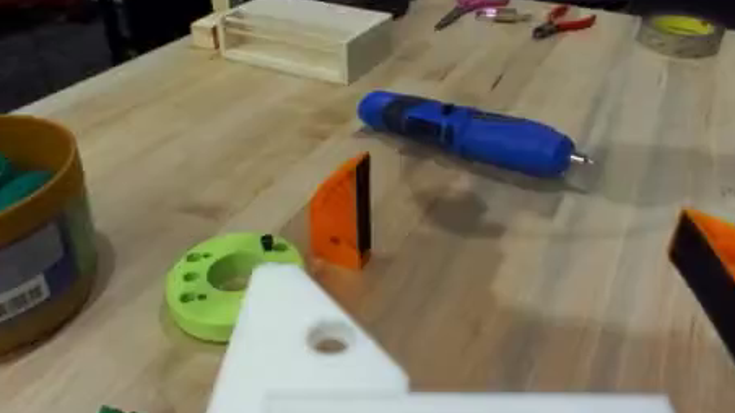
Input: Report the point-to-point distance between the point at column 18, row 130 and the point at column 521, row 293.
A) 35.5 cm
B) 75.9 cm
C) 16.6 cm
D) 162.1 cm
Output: A
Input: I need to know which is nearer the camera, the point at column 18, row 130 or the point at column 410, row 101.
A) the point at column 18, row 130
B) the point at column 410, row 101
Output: A
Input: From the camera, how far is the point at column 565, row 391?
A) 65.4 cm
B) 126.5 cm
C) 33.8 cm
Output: C
